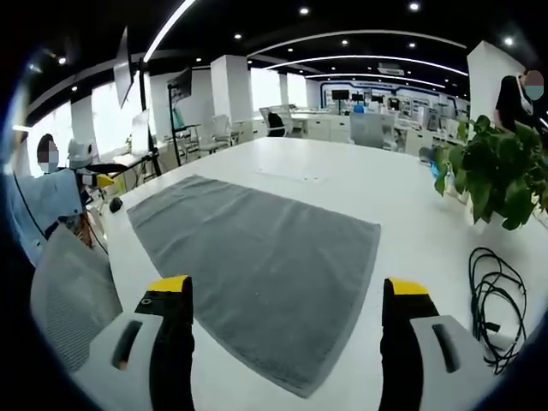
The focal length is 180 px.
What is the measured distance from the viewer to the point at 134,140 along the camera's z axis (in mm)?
857

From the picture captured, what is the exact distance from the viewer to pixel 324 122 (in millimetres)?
2688

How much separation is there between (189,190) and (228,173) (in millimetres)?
170

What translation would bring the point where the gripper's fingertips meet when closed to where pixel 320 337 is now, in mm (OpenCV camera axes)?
(36, 111, 37)

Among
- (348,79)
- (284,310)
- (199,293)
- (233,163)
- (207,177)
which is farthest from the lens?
(348,79)

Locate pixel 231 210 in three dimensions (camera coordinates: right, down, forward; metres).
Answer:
(-0.120, 0.028, 0.430)

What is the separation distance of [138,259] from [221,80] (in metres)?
5.084

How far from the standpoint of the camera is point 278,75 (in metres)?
5.832

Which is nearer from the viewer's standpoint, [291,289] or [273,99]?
[291,289]

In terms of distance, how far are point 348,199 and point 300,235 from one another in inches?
7.05

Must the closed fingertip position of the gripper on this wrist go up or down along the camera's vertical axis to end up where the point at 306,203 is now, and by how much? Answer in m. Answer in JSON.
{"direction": "up", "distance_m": 0.045}

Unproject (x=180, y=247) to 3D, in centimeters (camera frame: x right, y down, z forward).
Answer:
(-20.5, 10.0, 31.8)

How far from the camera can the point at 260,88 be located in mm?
5407

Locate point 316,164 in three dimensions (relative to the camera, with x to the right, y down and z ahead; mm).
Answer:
(137, -132, 680)

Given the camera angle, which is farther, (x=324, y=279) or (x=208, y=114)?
(x=208, y=114)

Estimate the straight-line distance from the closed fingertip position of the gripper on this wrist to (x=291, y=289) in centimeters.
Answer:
13.0

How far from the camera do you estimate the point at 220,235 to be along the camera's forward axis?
34.9cm

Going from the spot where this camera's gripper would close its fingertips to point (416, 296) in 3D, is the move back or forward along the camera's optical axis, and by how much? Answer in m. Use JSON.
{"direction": "back", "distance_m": 0.063}

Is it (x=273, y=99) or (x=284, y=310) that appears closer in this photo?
(x=284, y=310)

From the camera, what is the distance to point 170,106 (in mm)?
1598

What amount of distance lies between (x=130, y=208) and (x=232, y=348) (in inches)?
23.91

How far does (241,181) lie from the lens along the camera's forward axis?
1.942 ft

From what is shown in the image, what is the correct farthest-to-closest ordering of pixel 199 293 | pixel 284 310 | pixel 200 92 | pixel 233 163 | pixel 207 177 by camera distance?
pixel 200 92 → pixel 233 163 → pixel 207 177 → pixel 199 293 → pixel 284 310

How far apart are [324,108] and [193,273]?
739.3cm

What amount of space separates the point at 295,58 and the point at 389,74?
137.12 inches

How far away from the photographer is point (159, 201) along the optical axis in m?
0.508

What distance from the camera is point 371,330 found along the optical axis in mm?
160
